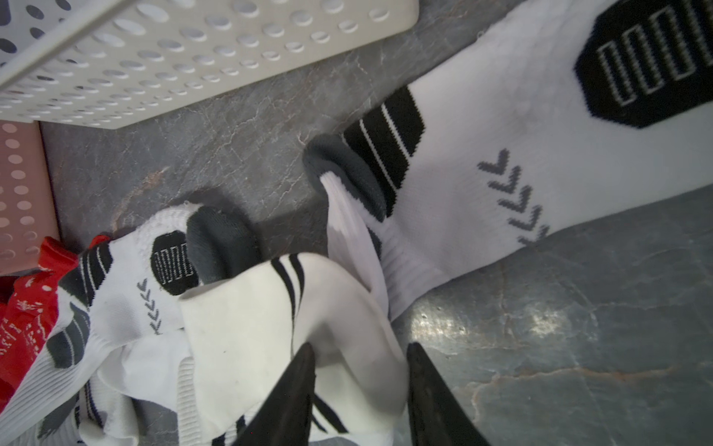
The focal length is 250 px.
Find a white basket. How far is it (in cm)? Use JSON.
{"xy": [112, 68], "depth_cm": 12.5}
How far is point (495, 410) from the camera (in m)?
0.128
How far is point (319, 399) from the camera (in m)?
0.094
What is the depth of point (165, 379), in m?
0.222
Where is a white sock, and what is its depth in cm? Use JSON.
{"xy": [491, 158], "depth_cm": 11.6}
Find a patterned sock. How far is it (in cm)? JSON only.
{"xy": [117, 294], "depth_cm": 21.9}
